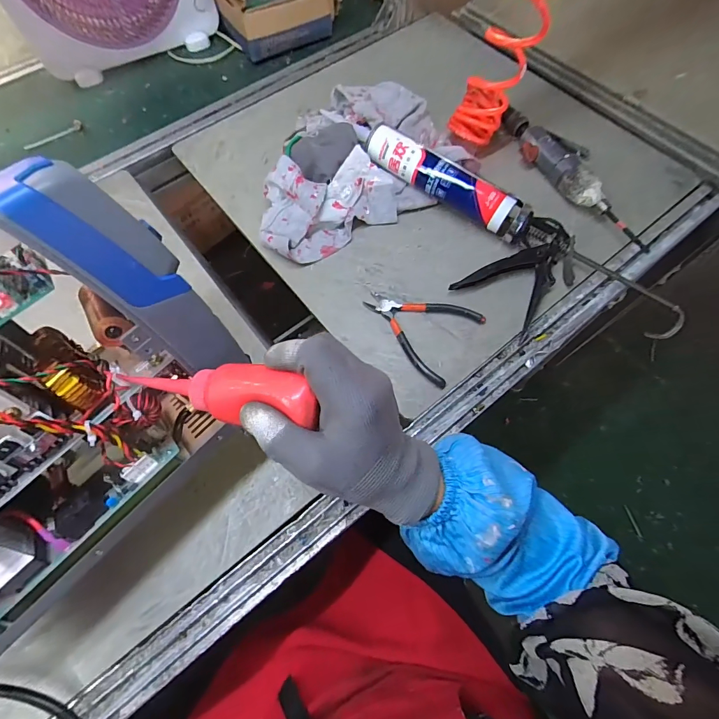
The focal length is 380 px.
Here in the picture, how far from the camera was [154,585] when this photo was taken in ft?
1.276

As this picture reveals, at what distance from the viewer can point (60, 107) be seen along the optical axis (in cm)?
69.9

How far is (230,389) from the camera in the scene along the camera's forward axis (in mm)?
254

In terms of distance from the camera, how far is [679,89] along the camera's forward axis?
68.6 cm

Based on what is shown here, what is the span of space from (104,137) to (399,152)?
516mm

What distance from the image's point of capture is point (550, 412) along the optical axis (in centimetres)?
126.1

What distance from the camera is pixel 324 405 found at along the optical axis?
0.758 ft

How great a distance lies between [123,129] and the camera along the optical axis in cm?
66.1

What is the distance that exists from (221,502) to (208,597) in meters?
0.090

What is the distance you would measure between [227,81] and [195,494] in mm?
739

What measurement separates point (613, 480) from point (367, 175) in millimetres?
1231

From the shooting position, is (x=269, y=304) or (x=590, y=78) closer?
(x=590, y=78)

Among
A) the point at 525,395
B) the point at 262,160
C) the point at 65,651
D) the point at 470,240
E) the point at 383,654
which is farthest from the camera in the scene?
the point at 525,395

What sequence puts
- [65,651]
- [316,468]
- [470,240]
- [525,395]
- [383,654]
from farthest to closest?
[525,395] > [470,240] > [383,654] > [65,651] > [316,468]

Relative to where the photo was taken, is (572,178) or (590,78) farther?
(590,78)

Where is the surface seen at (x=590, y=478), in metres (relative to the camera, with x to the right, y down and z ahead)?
(0.739, 0.380, 1.227)

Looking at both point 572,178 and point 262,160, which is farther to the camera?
point 262,160

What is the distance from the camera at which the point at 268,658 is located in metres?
0.518

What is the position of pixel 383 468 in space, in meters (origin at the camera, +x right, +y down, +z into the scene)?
(0.015, 0.069, 0.242)

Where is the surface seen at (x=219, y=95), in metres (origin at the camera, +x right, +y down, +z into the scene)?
(-0.258, -0.487, 0.708)

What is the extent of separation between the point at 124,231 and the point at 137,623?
1.223ft

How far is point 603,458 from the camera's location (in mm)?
1243

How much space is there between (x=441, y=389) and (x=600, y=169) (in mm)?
502
